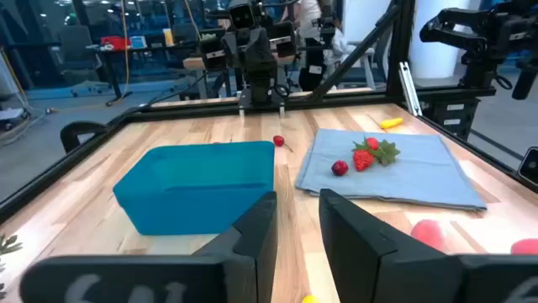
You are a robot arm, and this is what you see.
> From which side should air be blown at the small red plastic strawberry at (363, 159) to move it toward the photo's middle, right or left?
Right
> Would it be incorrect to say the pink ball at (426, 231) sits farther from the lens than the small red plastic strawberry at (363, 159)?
Yes
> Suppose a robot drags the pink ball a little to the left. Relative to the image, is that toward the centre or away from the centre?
Toward the centre
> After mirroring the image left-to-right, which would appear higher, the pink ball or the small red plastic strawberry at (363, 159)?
The small red plastic strawberry
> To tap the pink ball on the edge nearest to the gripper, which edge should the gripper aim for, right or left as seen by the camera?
Left
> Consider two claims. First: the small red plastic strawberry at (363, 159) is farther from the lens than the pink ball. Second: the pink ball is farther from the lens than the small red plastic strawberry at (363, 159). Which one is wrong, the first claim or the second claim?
The second claim
